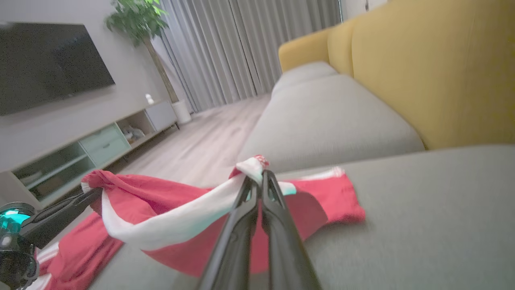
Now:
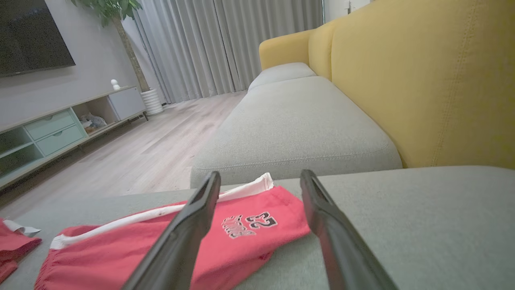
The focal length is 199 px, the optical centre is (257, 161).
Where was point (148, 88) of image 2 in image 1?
[177, 99]
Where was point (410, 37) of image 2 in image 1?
[424, 37]
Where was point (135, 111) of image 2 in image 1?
[168, 121]
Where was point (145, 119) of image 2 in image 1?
[177, 128]
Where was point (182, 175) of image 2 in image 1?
[219, 175]
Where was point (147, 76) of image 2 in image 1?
[175, 89]
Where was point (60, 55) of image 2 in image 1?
[101, 77]
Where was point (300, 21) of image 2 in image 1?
[317, 18]
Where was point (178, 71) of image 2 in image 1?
[203, 81]
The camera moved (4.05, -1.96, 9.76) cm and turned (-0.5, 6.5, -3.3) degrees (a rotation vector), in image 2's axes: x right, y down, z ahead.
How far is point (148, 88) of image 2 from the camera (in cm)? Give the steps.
Match in image 1: (177, 99)
Lens distortion: small
Corrected for the turn = (177, 99) rotated by (0.5, -6.5, 3.3) degrees = (153, 88)
Disparity in x = 153 - 148 = 5 px, too small to triangulate
Depth ≈ 302.3 cm
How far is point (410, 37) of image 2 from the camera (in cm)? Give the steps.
Match in image 1: (424, 37)
Lens distortion: too large to triangulate
Depth ≈ 42.2 cm
